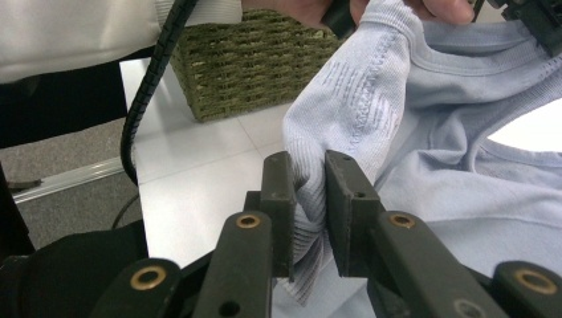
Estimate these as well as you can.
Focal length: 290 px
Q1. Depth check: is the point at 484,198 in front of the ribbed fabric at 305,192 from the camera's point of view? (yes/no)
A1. No.

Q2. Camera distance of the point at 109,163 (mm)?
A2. 1187 millimetres.

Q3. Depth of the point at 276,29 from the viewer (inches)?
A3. 10.7 inches.

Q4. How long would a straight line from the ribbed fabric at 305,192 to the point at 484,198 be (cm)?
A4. 16.9 centimetres.

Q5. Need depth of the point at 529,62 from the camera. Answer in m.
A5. 0.183 metres.

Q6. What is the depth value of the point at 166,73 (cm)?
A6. 37.7 centimetres.

